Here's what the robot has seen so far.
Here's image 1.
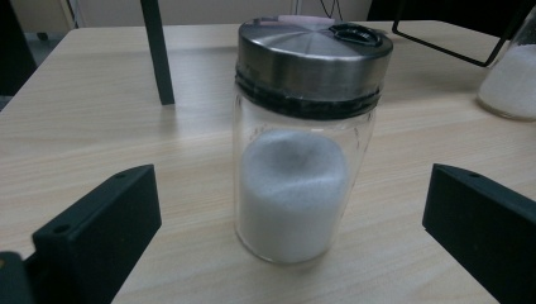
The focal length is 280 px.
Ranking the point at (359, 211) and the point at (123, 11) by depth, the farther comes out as the point at (123, 11).
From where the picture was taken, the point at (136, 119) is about 26 cm away.
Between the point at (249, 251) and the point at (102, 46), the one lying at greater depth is the point at (102, 46).
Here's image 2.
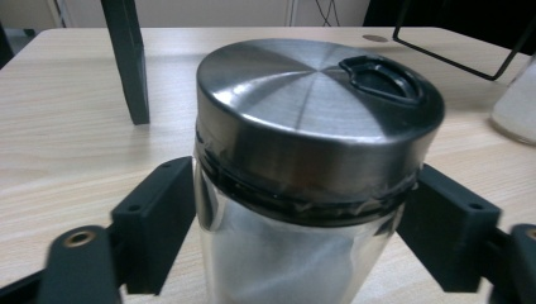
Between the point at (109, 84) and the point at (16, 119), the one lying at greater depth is the point at (109, 84).
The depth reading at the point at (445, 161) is 24 cm.
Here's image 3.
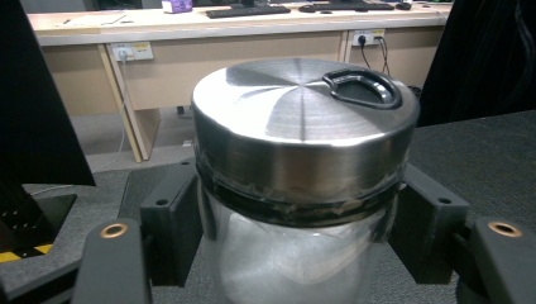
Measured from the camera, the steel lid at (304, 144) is 5 cm away.
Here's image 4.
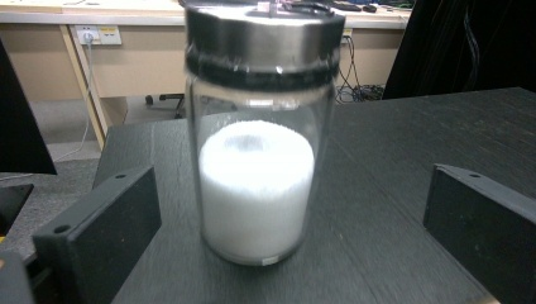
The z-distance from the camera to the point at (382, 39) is 162 cm.
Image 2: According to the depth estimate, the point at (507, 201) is 21 cm from the camera.
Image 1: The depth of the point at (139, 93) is 30 cm.
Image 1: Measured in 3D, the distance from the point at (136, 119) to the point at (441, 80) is 40 cm.
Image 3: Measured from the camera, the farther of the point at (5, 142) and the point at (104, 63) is the point at (104, 63).
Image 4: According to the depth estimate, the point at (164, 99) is 210 cm from the camera.
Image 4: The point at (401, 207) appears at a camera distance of 17 cm.
